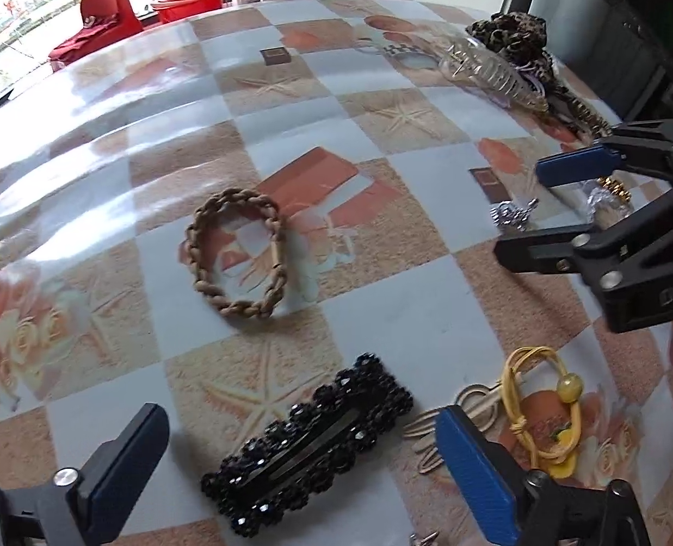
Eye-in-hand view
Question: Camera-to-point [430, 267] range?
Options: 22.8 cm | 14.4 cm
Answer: 14.4 cm

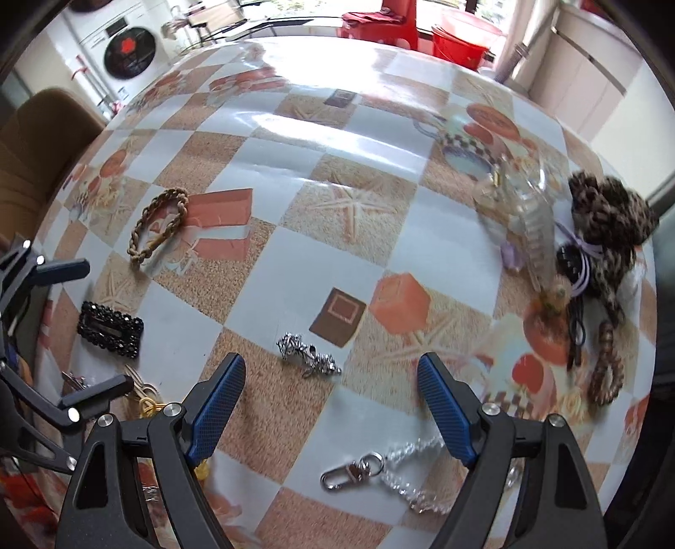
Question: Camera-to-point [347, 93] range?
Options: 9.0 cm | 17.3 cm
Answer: 17.3 cm

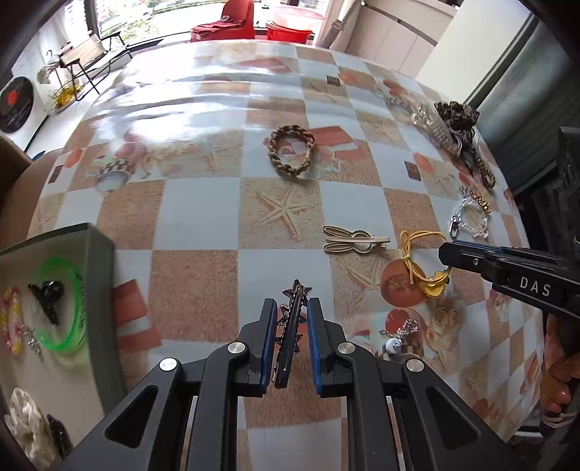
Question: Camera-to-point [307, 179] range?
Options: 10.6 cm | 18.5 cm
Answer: 18.5 cm

